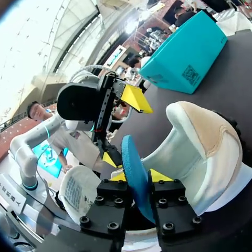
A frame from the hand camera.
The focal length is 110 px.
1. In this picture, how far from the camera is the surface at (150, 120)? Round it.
Looks like 0.43 meters.
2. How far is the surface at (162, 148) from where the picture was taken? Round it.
That's 0.12 meters.
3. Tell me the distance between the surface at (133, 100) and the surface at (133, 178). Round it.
Roughly 0.08 meters in a straight line.
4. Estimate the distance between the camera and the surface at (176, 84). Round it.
0.29 meters.
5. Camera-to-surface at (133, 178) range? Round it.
Close to 0.08 meters.
